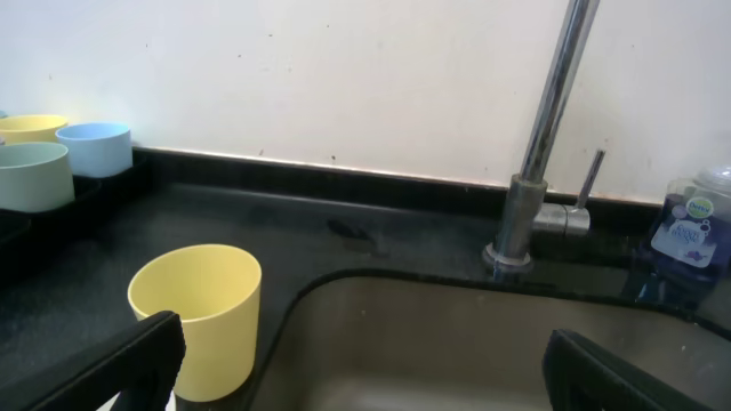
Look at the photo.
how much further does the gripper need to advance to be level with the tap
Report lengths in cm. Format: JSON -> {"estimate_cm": 27}
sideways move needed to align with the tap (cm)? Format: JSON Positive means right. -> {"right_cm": 16}
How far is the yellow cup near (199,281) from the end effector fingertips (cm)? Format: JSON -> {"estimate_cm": 20}
